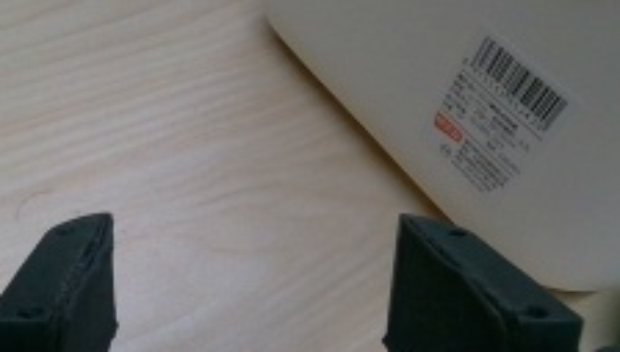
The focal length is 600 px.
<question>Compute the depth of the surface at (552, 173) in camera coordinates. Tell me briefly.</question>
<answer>15.2 cm.</answer>
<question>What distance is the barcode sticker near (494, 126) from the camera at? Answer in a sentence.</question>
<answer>I'd say 15.8 cm.</answer>
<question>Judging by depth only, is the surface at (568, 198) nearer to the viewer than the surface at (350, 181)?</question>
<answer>Yes.</answer>
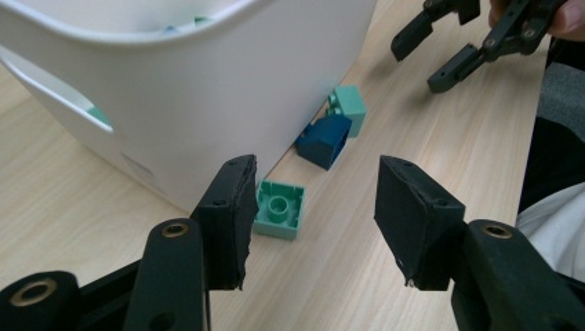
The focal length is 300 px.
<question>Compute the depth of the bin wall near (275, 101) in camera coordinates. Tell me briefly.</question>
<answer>16.3 cm.</answer>
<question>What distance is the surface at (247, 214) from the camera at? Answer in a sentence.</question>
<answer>I'd say 8.6 cm.</answer>
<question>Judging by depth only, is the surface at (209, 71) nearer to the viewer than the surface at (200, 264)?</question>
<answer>No.</answer>
